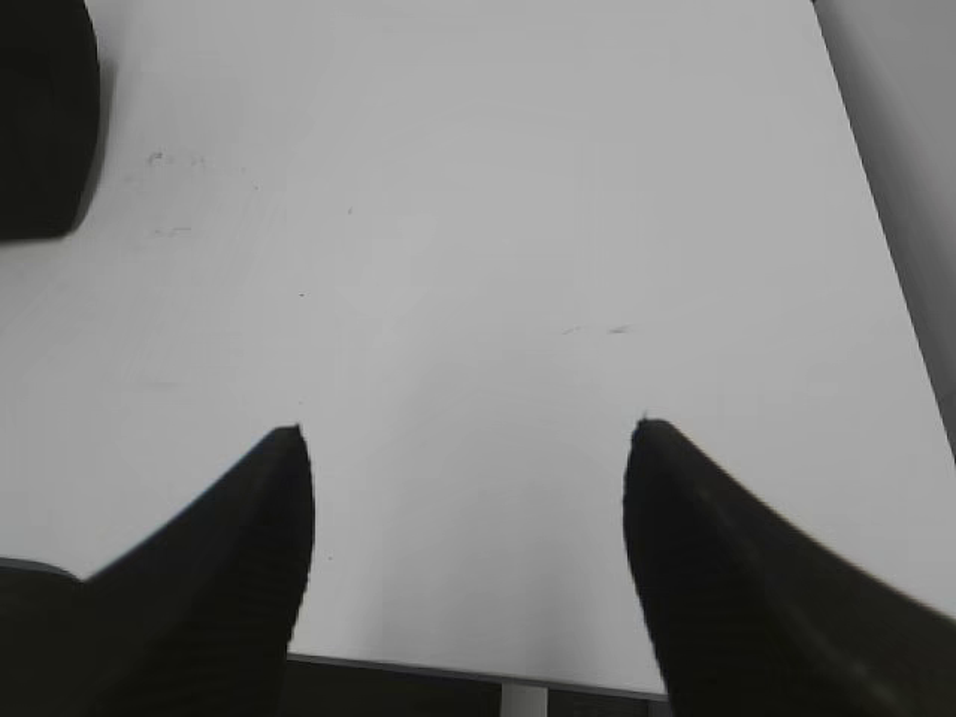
[request] Would you say the end effector should go up or down, in its camera view, to point directly at the bag seen at (45,120)?
[reply] Up
[request] How far is the bag seen at (45,120) beyond where the jaws currently end, along the gripper axis?
[reply] ~24.6 cm
[request] can u tell if the bag seen at (45,120) is left or right of gripper
[reply] Left
